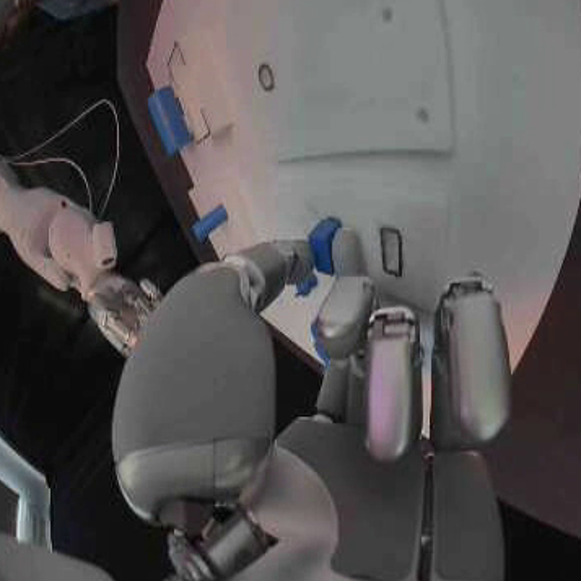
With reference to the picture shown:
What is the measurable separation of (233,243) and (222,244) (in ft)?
0.16

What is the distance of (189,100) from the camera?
147 mm

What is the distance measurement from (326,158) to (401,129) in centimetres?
4.8

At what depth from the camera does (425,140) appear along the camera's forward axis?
0.210ft

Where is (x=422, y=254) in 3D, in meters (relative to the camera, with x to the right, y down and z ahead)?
(0.062, -0.014, 0.092)

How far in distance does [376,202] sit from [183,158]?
29.3cm

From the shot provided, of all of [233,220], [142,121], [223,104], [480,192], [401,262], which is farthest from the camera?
[142,121]

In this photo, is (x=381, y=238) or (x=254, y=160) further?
(x=254, y=160)

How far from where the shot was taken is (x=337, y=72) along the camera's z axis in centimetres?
7.3

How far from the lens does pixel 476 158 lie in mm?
57

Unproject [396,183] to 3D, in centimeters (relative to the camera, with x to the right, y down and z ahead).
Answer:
(4.6, -3.8, 8.6)

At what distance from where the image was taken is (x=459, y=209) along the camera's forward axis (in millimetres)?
71

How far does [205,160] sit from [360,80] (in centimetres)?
20.3

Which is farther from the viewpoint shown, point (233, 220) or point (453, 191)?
point (233, 220)

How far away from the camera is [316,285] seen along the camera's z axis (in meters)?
0.20

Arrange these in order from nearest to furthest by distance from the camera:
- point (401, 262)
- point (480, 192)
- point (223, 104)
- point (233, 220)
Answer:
point (480, 192)
point (401, 262)
point (223, 104)
point (233, 220)

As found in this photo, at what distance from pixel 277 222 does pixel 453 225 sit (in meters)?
0.13

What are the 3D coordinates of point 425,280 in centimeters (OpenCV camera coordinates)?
(6.7, -0.4, 9.8)

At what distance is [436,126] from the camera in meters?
0.06

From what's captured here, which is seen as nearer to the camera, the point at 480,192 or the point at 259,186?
the point at 480,192

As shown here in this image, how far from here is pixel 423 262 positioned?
0.09m

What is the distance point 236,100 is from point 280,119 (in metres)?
0.05

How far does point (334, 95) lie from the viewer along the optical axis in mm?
80
